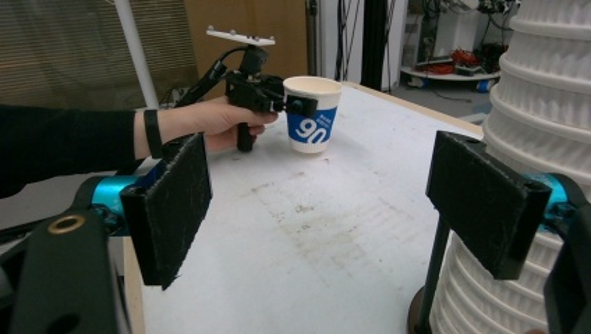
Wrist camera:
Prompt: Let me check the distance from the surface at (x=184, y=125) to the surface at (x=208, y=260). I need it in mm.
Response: 191 millimeters

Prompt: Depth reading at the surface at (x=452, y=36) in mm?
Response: 2936 millimeters

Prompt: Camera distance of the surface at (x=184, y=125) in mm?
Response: 398 millimeters

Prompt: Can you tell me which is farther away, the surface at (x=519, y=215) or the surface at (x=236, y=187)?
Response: the surface at (x=236, y=187)

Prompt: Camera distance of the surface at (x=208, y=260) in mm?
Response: 287 millimeters

